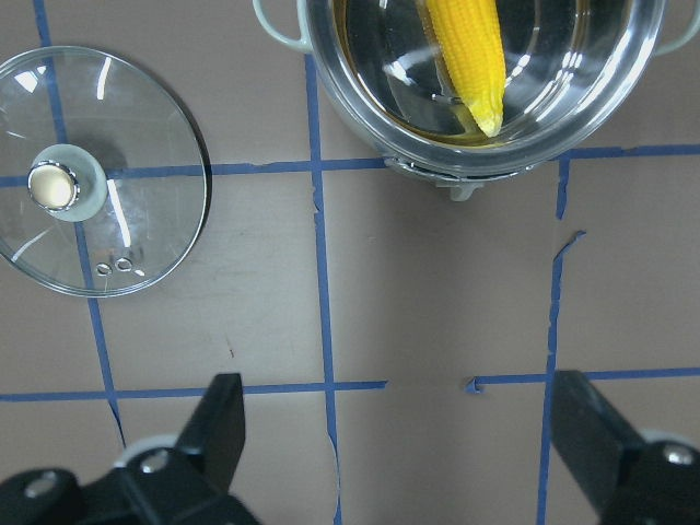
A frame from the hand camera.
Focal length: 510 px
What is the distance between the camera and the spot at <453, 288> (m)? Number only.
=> 0.516
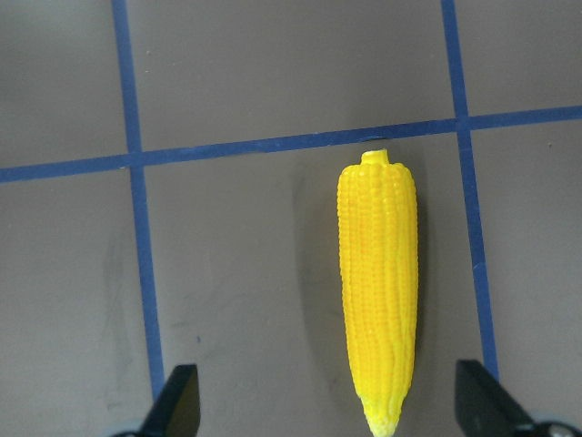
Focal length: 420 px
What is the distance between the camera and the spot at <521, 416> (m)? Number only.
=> 0.110
